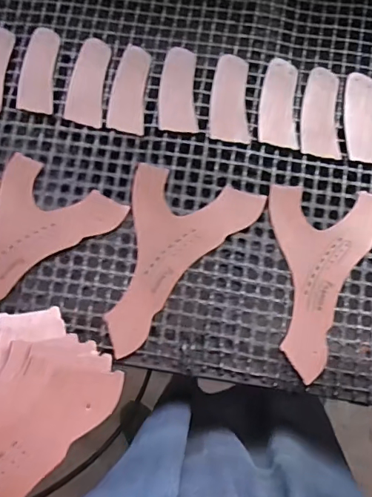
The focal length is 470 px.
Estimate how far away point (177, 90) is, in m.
0.59
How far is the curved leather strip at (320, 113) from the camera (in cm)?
58.2
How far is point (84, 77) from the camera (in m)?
0.60
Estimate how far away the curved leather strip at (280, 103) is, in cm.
58.4
